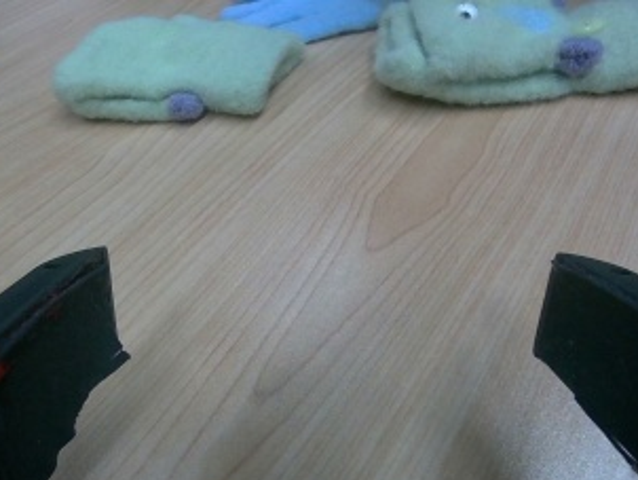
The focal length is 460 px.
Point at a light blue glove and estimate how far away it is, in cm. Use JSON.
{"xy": [307, 22], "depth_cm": 24.9}
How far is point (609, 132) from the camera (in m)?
0.171
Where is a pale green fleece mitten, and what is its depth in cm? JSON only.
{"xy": [153, 68], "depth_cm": 21.5}
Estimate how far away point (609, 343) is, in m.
0.074
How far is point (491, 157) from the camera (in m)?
0.171
